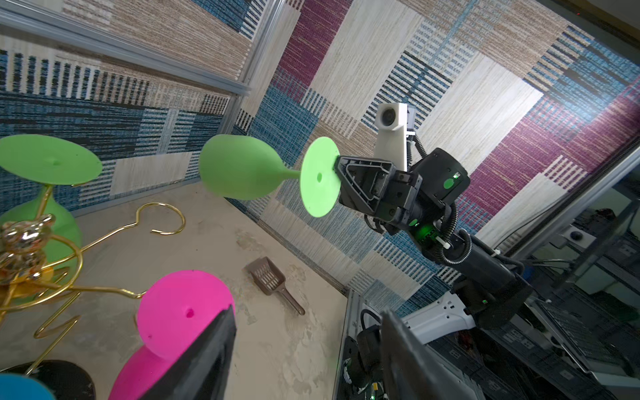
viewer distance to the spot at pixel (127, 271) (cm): 48.7
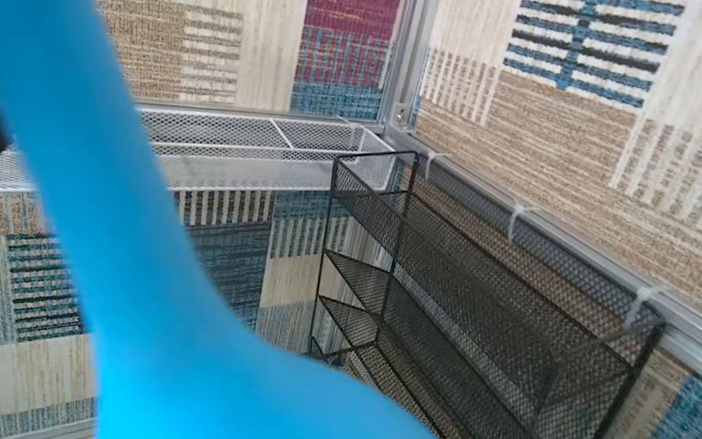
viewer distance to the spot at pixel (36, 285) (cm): 53.4
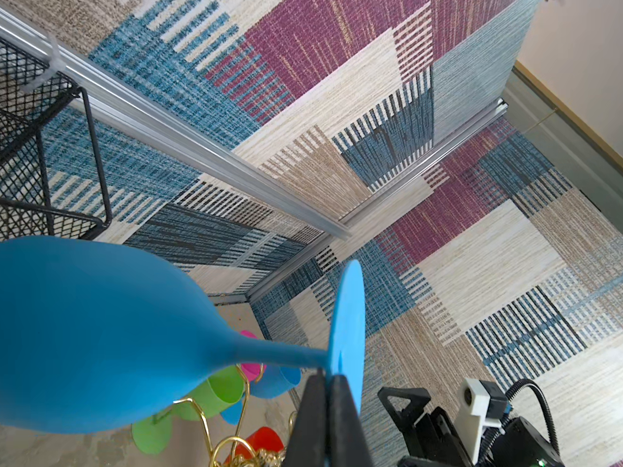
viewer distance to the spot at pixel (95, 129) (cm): 34.8
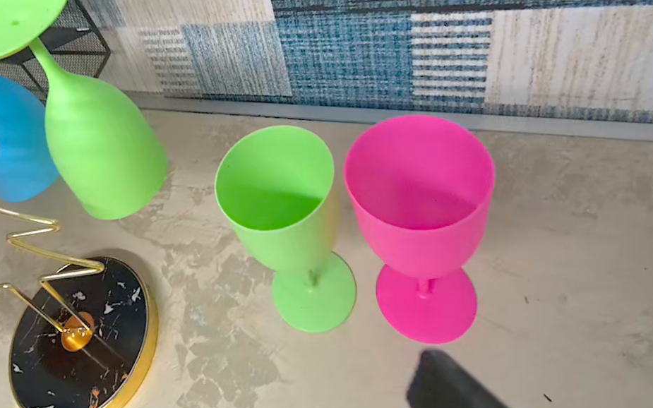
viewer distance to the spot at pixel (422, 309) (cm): 45.6
